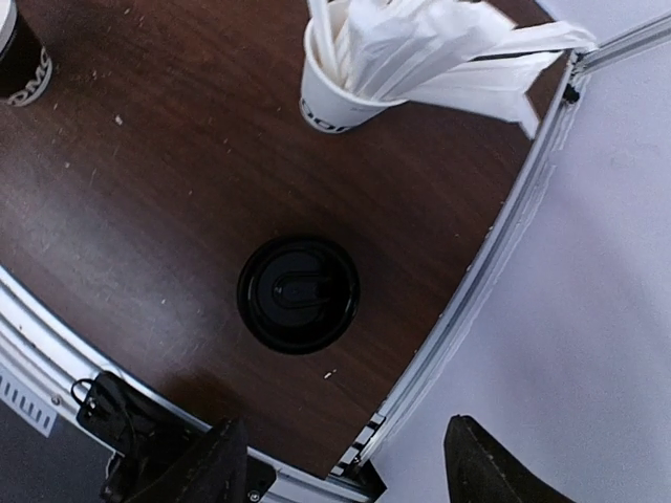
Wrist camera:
Distance from the surface at (586, 61) to the surface at (353, 345)? Answer: 58.0 cm
I want to know how far the surface at (259, 223) is from the camera. Answer: Its depth is about 30.4 cm.
How far back from the lens is the surface at (613, 186)? Answer: The depth is 31.3 cm.
Measure the straight-line distance from the surface at (300, 484) to the surface at (259, 223). Answer: ~27.1 cm
How far is the surface at (586, 61) from me, looking through this camera? Answer: Approximately 43.9 cm.
What's the distance from my viewpoint to the surface at (271, 396)? Answer: Somewhere near 30.8 cm.
